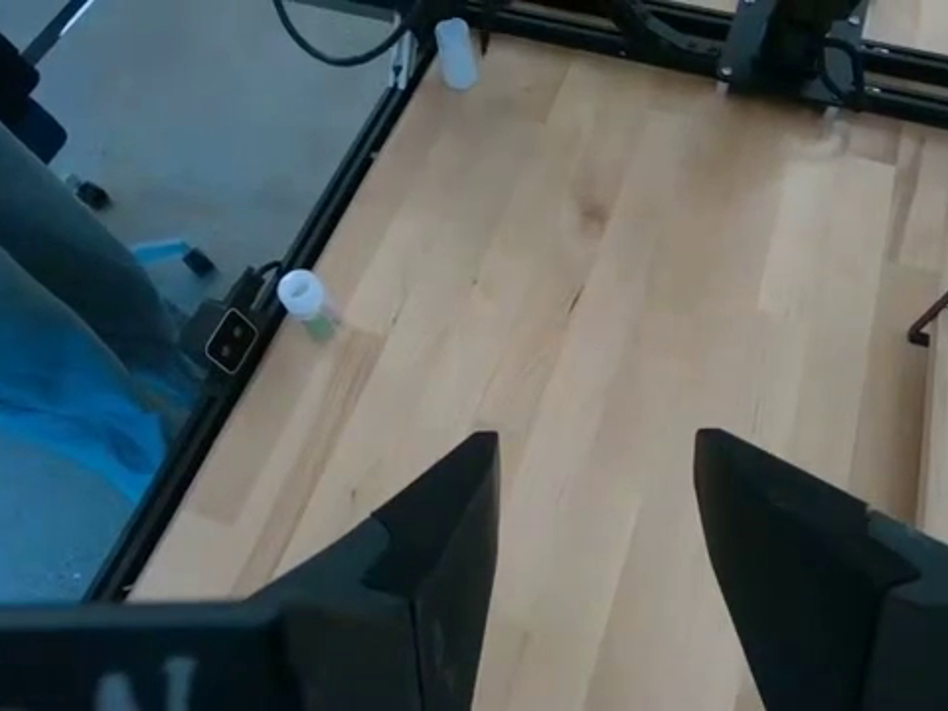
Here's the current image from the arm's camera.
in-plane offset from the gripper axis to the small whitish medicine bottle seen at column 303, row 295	197 millimeters left and 79 millimeters down
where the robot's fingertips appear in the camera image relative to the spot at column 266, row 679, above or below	above
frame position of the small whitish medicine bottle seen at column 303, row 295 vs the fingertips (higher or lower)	higher
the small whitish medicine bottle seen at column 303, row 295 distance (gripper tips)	438 millimeters
